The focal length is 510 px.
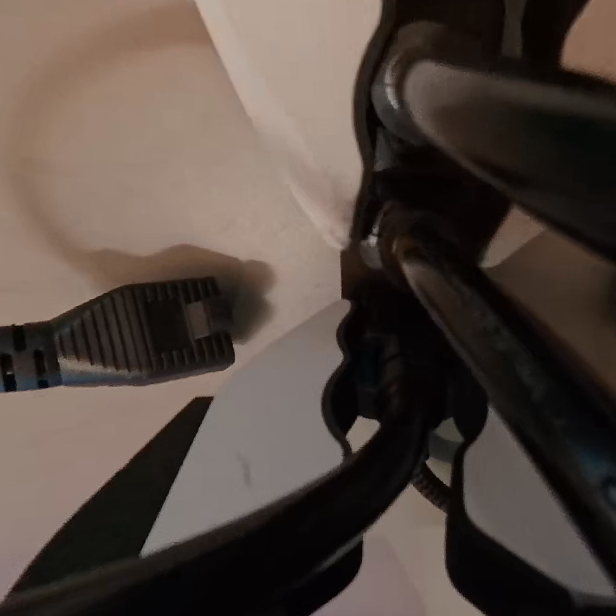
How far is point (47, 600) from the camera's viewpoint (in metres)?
0.051

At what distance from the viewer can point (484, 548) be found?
0.062 meters

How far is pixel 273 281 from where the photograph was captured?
0.175 metres

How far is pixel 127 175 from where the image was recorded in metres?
0.171

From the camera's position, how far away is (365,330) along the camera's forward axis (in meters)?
0.119

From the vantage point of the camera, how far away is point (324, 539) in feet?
0.219

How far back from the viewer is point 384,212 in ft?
0.322

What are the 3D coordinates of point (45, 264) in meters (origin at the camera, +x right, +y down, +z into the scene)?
(-0.081, -0.012, 0.188)

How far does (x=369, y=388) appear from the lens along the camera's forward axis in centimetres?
11.4

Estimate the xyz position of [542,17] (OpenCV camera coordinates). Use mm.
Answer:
(32, -38, 66)

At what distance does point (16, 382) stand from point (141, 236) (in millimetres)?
57

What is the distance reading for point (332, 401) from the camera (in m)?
0.095

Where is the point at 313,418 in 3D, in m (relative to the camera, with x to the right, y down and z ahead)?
(0.002, 0.020, 0.088)
